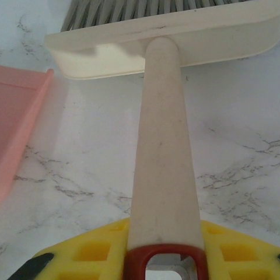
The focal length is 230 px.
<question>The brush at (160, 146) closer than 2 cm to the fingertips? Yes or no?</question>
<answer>no</answer>
